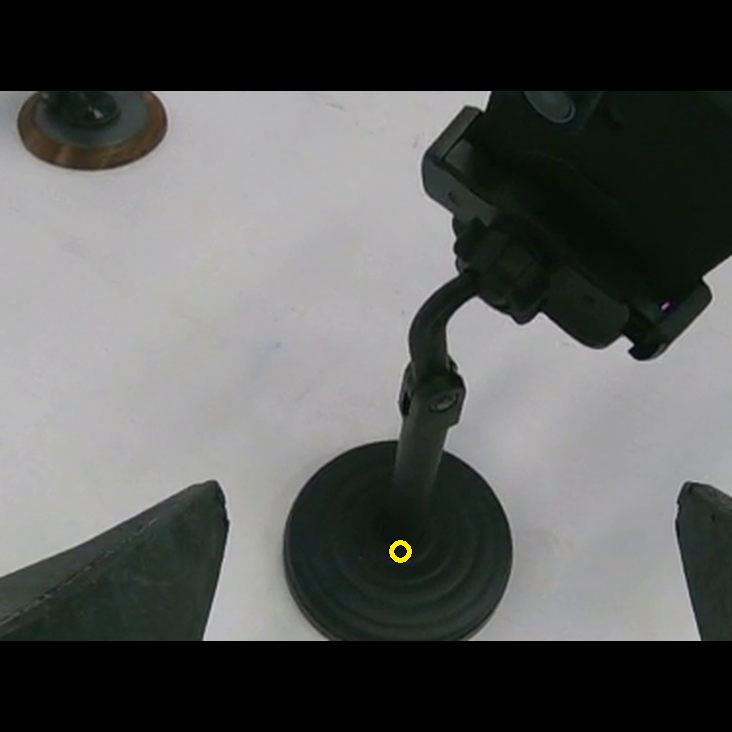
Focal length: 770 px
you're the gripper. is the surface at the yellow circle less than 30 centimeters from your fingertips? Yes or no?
yes
